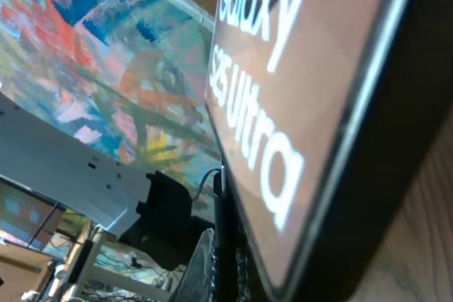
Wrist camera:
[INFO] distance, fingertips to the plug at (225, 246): 17 millimeters
